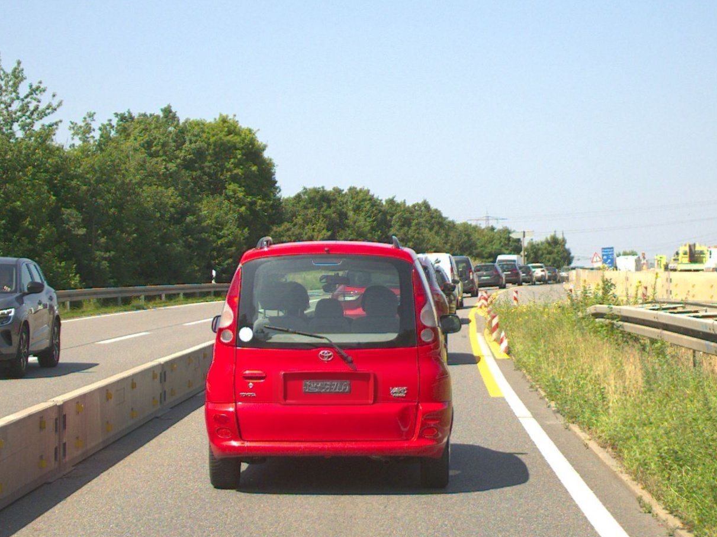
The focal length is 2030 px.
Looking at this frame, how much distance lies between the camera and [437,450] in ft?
42.1

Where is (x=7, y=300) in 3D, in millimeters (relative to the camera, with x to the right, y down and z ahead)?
(-4751, 427, 27488)

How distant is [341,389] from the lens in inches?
506

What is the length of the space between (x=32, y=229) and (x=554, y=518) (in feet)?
186

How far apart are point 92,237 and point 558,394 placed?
179 feet

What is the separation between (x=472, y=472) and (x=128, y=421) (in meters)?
3.29

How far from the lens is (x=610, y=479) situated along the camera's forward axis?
560 inches

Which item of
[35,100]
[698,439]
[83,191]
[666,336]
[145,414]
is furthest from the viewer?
[83,191]

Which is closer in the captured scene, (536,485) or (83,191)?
(536,485)

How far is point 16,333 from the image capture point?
2731 centimetres

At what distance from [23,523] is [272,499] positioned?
1.88 metres

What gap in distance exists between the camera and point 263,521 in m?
12.2

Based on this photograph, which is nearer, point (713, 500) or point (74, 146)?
point (713, 500)

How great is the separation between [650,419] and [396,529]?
482 cm

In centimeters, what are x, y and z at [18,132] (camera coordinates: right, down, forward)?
(-1064, -425, 6360)

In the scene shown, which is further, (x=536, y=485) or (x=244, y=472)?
(x=536, y=485)

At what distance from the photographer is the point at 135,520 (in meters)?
11.9

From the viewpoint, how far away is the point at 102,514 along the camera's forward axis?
12.3 meters

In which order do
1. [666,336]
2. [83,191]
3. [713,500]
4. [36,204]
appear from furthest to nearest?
[83,191] → [36,204] → [666,336] → [713,500]

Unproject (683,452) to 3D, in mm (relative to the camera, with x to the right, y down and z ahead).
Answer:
(2062, 1161, 12845)

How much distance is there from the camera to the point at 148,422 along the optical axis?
59.4ft

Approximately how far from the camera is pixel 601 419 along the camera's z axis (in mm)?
17566

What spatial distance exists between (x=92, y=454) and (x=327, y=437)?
2837mm
